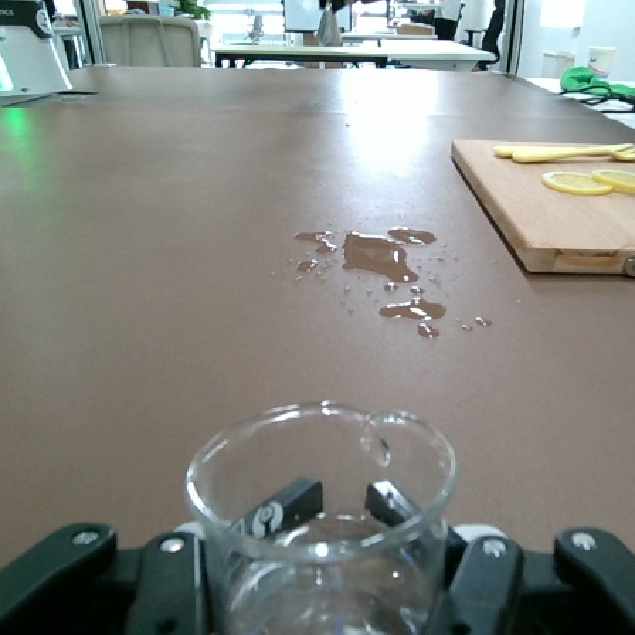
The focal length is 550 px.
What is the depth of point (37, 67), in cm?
90.7
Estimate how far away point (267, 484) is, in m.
0.18
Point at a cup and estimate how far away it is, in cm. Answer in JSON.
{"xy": [318, 501], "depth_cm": 17.5}
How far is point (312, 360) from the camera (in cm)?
25.0
